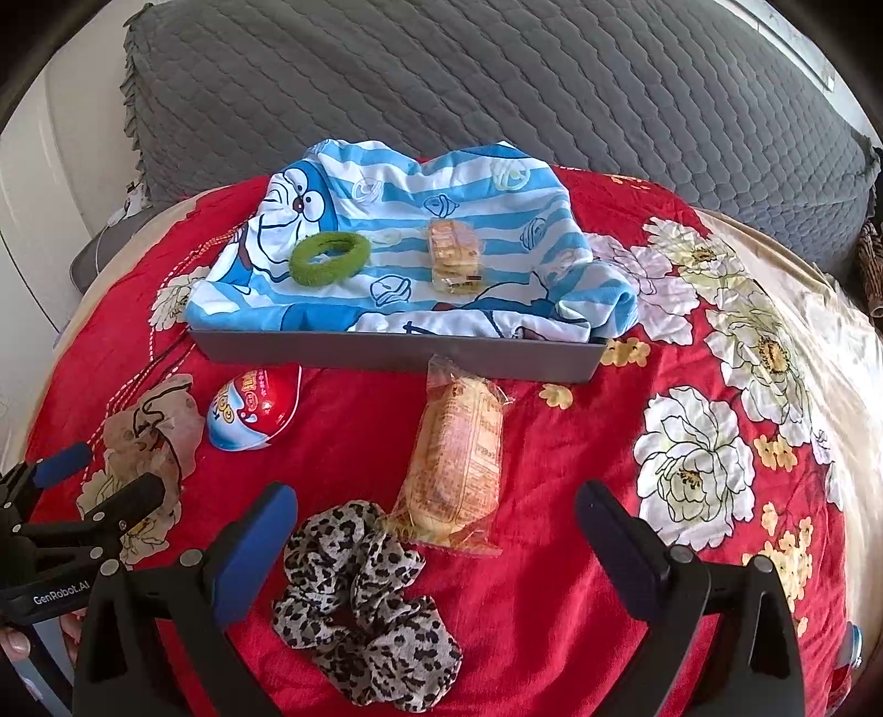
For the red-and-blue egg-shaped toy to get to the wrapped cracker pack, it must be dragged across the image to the right.
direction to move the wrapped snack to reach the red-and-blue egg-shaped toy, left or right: left
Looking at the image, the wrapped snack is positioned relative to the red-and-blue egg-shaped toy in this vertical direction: up.
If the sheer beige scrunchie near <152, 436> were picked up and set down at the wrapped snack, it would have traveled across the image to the right.
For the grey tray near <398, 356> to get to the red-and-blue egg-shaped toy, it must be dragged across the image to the left.
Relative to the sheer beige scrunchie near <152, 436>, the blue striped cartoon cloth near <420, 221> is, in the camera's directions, 179 millimeters right, 207 millimeters up and 154 millimeters forward.
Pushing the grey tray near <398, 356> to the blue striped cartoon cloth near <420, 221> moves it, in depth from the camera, farther
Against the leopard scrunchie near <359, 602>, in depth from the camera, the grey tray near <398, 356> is farther.
